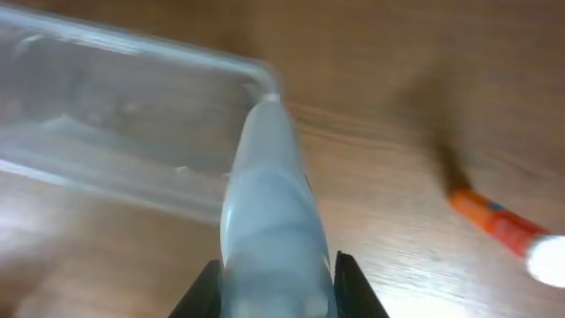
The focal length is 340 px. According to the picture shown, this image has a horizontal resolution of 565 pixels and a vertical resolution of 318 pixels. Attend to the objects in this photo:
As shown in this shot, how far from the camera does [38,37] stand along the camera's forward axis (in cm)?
35.6

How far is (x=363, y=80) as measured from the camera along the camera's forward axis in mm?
348

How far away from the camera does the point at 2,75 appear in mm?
364

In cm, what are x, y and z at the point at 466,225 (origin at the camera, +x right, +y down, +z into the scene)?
(19.2, 6.9, 36.8)

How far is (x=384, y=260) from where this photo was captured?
1.242 feet

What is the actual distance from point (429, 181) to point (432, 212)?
0.112ft

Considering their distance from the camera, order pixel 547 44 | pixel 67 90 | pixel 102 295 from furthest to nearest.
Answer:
pixel 102 295 > pixel 67 90 > pixel 547 44

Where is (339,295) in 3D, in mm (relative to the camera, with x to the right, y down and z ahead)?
(13, 31, 78)

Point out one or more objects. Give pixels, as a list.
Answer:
- pale white tube (273, 197)

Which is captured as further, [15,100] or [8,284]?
[8,284]

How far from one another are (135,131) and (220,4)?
0.164 m

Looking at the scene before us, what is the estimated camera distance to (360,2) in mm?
337

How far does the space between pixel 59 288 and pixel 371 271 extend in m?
0.378

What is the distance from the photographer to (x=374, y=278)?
38.3 cm

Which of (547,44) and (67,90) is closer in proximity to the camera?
(547,44)

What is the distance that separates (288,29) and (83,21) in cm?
22.3

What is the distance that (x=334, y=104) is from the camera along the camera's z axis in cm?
35.3

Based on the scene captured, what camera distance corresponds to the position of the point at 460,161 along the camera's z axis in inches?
14.07
